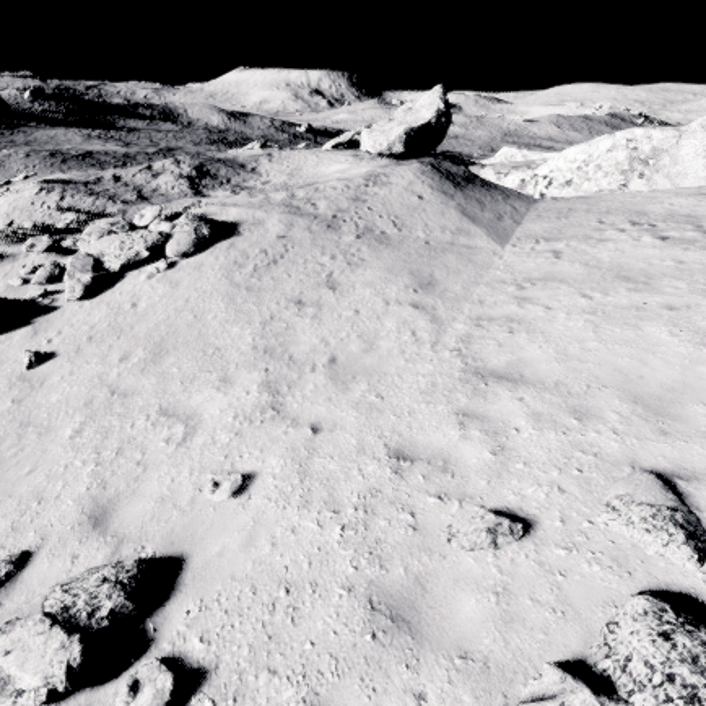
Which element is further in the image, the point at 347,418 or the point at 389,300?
the point at 389,300

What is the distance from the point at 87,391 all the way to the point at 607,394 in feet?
28.5

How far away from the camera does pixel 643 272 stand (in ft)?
34.8

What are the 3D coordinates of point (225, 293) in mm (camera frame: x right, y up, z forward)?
(-3150, 1479, 12352)

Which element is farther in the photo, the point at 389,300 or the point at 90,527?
the point at 389,300

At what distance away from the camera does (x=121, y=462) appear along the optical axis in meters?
7.77

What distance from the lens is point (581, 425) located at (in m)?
6.80

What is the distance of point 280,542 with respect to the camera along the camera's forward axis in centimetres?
596

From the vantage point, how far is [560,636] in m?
4.58

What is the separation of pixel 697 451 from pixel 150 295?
11426 mm

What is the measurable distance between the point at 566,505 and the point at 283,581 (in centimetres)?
295

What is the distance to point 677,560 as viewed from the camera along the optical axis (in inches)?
195

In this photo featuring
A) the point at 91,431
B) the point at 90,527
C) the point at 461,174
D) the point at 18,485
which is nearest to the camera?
the point at 90,527

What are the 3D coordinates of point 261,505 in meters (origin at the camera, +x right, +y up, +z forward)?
(-1.16, -1.82, 6.52)

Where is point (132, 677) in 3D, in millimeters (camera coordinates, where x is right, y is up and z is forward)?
(-1958, -2815, 4717)

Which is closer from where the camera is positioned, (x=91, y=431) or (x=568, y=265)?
(x=91, y=431)

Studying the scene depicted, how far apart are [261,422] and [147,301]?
21.3ft

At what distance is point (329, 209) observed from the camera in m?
17.4

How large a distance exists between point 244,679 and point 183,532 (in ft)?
6.75

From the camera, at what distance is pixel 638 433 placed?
6477 millimetres

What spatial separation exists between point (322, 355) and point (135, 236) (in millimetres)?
8275

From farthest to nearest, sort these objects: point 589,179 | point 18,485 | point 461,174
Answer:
point 461,174 → point 589,179 → point 18,485

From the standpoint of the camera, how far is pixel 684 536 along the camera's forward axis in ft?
16.6
